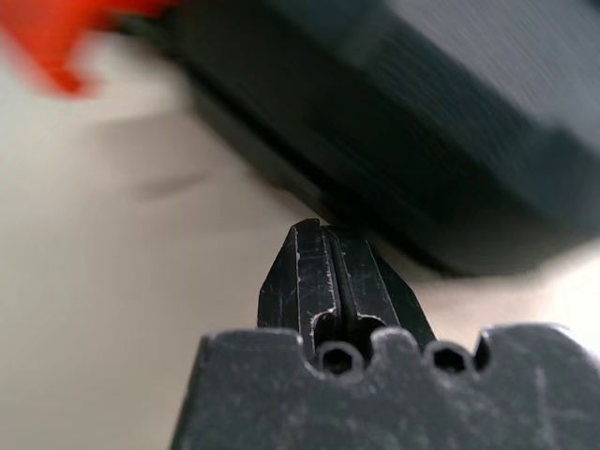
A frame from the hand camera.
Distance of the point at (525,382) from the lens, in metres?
0.048 metres

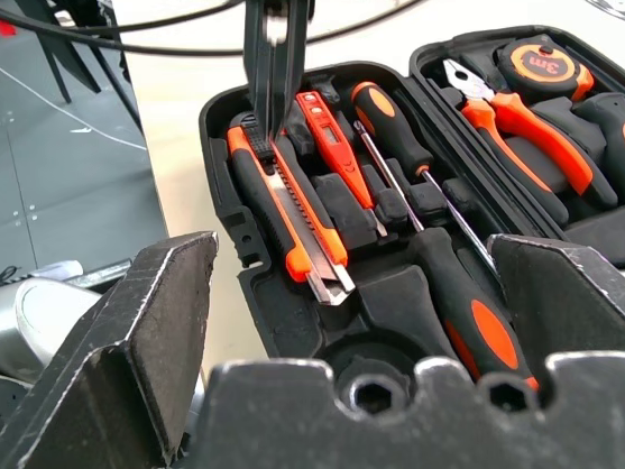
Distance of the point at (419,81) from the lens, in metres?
0.295 metres

